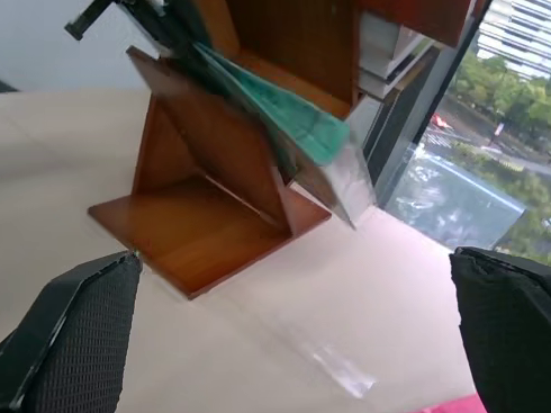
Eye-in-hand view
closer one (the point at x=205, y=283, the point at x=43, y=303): point at x=43, y=303
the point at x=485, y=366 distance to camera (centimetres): 8.7
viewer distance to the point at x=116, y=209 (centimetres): 46.4
